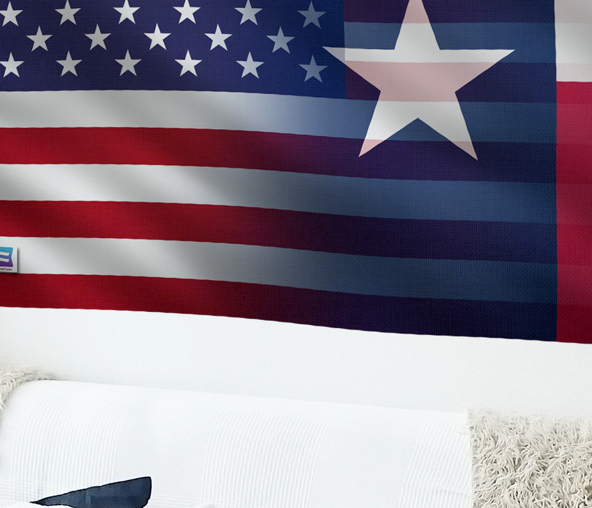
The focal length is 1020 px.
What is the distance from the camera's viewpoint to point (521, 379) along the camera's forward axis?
2.11 m

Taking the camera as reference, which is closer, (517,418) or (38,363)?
(517,418)

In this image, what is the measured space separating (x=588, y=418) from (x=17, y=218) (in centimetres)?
139

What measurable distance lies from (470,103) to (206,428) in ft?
2.84

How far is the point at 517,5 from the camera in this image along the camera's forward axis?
6.75 ft

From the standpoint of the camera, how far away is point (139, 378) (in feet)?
7.92

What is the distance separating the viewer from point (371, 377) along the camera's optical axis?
2.23 metres

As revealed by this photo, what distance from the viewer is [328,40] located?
219cm

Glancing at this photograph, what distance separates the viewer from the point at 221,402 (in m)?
2.17

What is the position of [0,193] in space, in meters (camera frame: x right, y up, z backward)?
(-0.69, 0.14, -2.48)

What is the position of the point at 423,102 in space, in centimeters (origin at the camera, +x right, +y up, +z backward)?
(27, 32, -213)

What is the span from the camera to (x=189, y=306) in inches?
93.0

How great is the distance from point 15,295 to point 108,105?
1.67 ft

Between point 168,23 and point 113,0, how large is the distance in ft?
0.47

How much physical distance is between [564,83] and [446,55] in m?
0.25

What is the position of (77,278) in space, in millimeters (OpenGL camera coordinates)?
(-504, -57, -2437)

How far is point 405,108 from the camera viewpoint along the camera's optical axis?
215 centimetres

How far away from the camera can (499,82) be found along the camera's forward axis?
2.08m

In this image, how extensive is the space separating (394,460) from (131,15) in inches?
45.2

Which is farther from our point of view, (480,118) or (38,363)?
(38,363)
